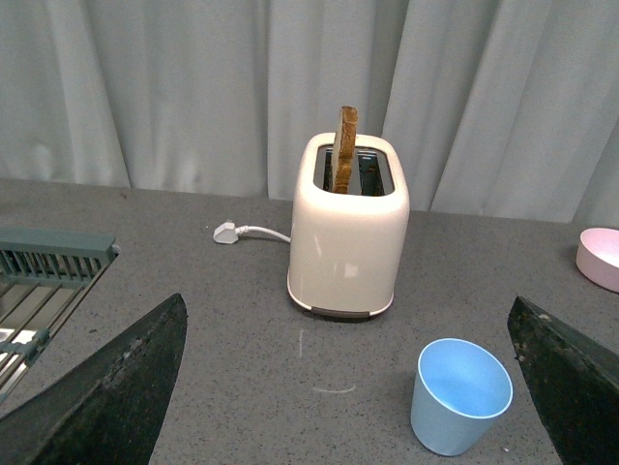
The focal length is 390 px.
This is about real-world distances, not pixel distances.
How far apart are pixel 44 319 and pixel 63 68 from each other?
1.343 feet

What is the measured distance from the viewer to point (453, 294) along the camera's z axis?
1.755ft

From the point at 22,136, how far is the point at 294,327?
649mm

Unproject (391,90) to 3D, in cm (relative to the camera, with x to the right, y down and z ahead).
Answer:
(12.9, -23.1, 60.4)

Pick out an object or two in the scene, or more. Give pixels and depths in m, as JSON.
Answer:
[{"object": "green rack", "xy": [39, 281], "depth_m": 0.587}]

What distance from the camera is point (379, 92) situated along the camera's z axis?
0.634 meters

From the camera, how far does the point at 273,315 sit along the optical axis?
1.588 ft

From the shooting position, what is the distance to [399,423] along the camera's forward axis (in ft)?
1.233

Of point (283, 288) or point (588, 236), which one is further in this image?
point (588, 236)

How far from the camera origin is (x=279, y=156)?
69.6 centimetres

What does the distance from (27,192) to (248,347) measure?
58.7 cm

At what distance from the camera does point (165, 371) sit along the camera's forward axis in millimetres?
87

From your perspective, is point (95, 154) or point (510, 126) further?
point (95, 154)

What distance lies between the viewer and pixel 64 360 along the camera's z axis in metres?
0.414

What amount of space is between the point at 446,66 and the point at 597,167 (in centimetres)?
33.7

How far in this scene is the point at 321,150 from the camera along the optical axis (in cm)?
50.6

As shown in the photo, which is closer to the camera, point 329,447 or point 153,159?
point 329,447

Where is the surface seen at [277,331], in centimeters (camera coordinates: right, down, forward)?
(-3.8, 11.2, 46.2)
